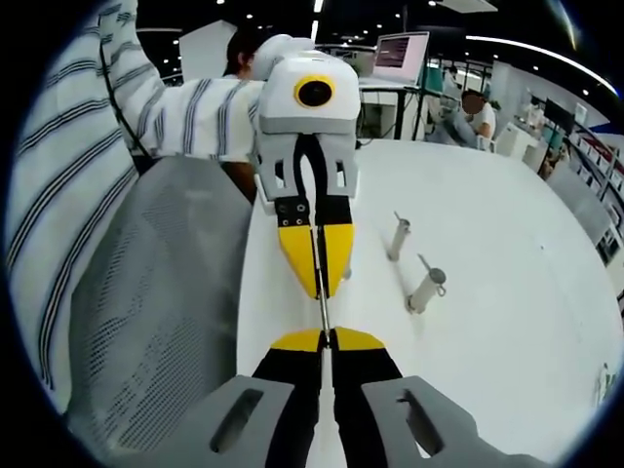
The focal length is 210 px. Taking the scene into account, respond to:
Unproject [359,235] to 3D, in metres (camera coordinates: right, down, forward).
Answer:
(0.053, -0.003, 0.295)

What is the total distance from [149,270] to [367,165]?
0.449 m

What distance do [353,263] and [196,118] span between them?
10.50 inches

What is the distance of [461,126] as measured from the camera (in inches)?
59.70

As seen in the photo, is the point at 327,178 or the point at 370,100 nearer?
the point at 327,178

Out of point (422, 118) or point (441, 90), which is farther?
point (422, 118)

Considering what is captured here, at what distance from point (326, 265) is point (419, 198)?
307mm

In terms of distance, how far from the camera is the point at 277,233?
30.1cm

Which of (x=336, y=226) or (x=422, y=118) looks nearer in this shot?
(x=336, y=226)

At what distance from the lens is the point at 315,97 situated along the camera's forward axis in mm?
113

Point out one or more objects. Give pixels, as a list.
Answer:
- monitor [401,50]
- mesh chair [146,313]

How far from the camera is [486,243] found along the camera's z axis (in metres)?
0.275

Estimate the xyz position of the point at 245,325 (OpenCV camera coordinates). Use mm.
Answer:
(-87, 98, 205)

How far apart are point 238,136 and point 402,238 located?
0.225 m

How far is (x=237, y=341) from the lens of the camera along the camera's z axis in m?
0.190

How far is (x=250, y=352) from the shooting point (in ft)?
0.602

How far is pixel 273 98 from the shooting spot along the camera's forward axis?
113 millimetres

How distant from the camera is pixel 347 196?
143 millimetres
